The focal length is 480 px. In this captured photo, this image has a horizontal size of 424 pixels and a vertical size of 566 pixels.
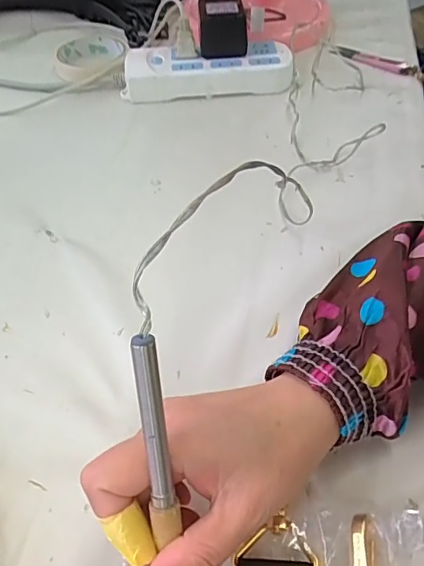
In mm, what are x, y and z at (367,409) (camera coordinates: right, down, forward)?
(76, 62, 227)

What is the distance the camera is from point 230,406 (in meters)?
0.204

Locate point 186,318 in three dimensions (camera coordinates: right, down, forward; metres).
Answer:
(-0.018, 0.026, 0.339)

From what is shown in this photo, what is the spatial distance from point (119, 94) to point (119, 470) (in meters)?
0.471

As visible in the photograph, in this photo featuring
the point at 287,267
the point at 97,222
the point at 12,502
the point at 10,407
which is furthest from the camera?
the point at 97,222

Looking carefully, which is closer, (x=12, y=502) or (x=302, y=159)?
(x=12, y=502)

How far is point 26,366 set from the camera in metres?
0.314

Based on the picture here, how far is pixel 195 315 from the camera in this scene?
340 millimetres

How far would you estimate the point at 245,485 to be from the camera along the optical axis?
193 mm

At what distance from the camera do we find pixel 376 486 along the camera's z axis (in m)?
0.246

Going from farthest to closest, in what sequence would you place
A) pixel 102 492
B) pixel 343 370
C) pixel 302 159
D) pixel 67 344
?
pixel 302 159 → pixel 67 344 → pixel 343 370 → pixel 102 492

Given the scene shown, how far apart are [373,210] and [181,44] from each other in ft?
0.980

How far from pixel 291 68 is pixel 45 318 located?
392mm

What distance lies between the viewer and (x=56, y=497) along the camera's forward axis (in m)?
0.257

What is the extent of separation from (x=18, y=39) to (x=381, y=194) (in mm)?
535

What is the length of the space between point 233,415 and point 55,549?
127 millimetres

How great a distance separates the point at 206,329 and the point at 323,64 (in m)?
0.406

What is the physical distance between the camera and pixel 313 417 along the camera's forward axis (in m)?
0.215

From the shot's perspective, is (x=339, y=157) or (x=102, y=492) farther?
(x=339, y=157)

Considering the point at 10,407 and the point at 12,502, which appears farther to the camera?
the point at 10,407

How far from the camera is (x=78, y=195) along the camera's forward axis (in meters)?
0.432

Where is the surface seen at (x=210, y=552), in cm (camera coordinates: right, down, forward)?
(-0.1, 10.6, 18.1)

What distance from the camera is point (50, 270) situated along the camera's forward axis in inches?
14.81
